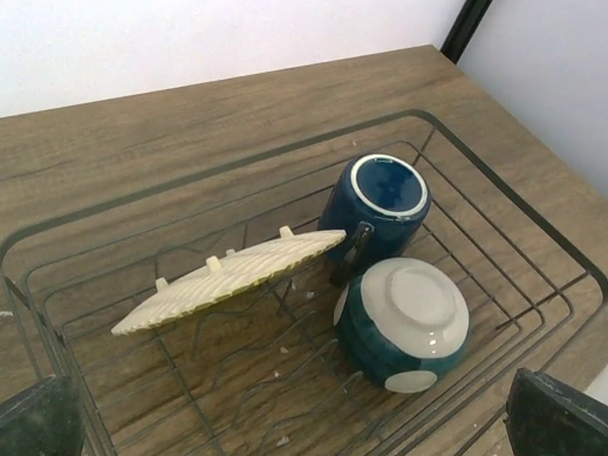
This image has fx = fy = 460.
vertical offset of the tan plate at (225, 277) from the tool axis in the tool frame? 6.6 centimetres down
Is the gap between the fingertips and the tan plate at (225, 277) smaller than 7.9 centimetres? no
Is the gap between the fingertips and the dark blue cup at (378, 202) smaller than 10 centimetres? no
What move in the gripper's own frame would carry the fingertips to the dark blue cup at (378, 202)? 7.3 centimetres right, then 6.7 centimetres down, then 29.4 centimetres forward
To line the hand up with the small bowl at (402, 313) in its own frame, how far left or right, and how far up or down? 8.4 centimetres right, then 13.2 centimetres down
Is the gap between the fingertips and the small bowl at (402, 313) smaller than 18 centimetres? no
